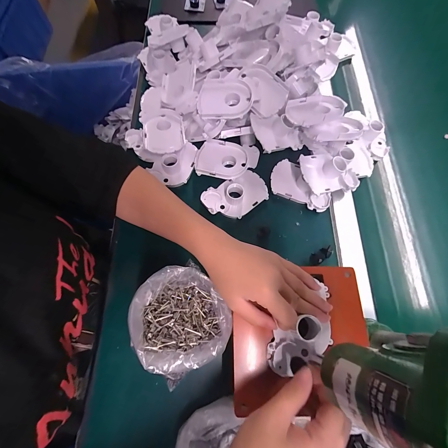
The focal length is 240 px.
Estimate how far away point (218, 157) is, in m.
0.390
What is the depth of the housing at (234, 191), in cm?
38.0
